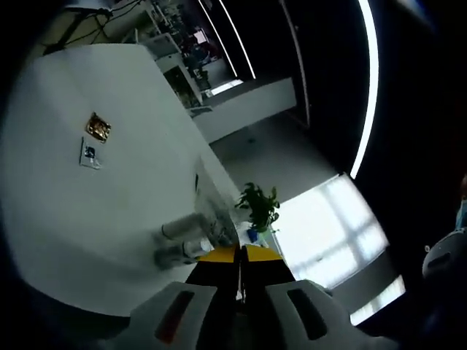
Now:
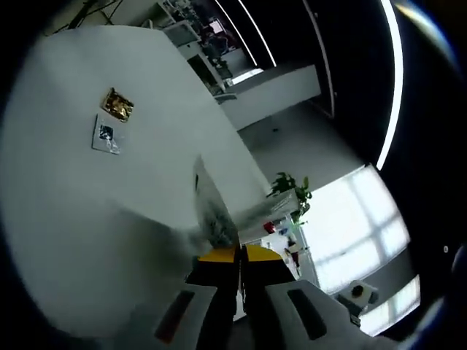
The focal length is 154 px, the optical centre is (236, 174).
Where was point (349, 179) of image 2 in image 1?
[322, 188]
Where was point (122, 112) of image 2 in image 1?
[102, 134]
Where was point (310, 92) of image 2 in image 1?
[286, 104]
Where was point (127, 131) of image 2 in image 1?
[106, 151]
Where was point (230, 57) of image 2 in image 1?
[211, 67]
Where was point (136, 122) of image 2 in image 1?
[115, 142]
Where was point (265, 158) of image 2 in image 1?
[239, 169]
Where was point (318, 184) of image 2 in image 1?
[291, 195]
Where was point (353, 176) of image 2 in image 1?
[327, 185]
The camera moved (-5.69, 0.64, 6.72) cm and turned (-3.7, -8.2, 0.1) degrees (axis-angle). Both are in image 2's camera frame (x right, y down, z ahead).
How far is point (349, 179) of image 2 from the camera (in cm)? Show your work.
Same point in image 1: (322, 188)
Lens distortion: too large to triangulate
Depth by eye: about 222.9 cm
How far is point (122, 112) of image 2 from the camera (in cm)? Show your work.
Same point in image 1: (102, 134)
Lens distortion: too large to triangulate
Depth by eye: about 19.7 cm
